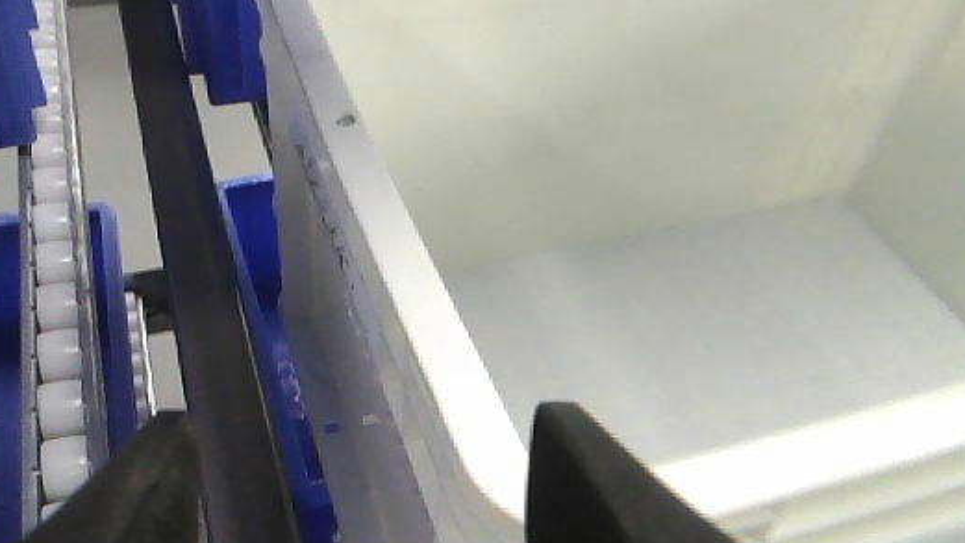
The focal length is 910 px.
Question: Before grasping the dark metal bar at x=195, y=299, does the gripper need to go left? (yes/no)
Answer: yes

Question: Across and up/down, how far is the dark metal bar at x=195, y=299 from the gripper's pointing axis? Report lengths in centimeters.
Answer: 8.6 centimeters left, 14.1 centimeters down

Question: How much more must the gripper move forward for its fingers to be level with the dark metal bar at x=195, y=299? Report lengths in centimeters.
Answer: 35.0 centimeters

